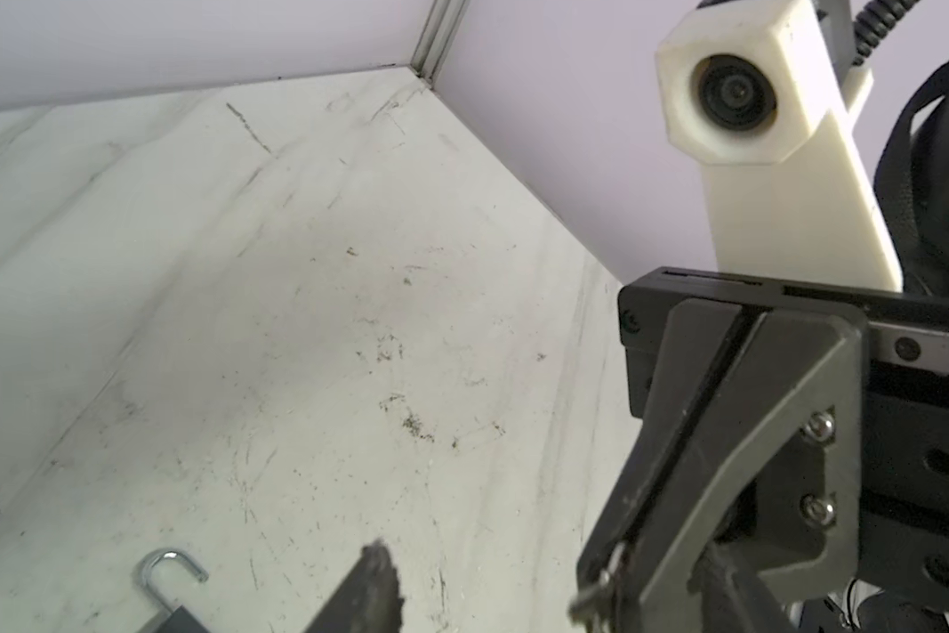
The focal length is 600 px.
<question>What's the approach distance from the fingertips to the small silver key at (597, 608)?</question>
<answer>10mm</answer>
<question>Side offset from my fingertips to the small silver key at (597, 608)?</question>
<answer>right by 8mm</answer>
<question>Does the robot need to move its hand up or down, as its camera sees things, to point at the small silver key at (597, 608)?</question>
<answer>down</answer>
